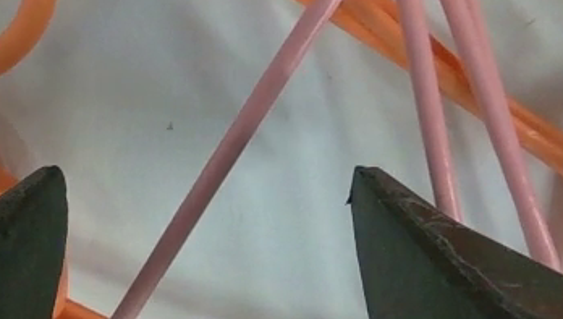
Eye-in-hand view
shallower of the point at column 400, row 233 and the point at column 209, row 177: The point at column 400, row 233.
depth at the point at column 507, row 301: 0.081 m.
spatial distance the point at column 131, row 65 to the point at column 400, row 233: 0.081 m.
distance camera to the point at column 131, row 65: 0.164 m.
distance camera to the point at column 285, row 88: 0.171 m.
